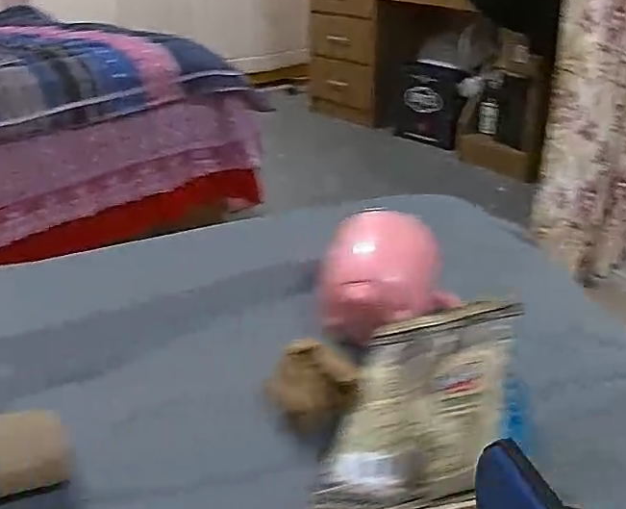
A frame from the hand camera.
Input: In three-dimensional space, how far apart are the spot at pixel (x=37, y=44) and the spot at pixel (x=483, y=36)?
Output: around 1.57 m
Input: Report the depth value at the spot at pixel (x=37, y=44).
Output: around 1.28 m
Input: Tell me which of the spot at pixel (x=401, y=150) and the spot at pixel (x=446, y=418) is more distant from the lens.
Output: the spot at pixel (x=401, y=150)
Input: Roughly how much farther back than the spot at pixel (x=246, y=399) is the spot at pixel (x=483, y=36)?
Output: around 1.73 m
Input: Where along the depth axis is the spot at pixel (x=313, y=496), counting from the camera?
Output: around 0.28 m
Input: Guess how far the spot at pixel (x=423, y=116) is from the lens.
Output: around 2.32 m
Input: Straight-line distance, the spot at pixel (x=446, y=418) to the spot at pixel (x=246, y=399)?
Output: around 0.13 m
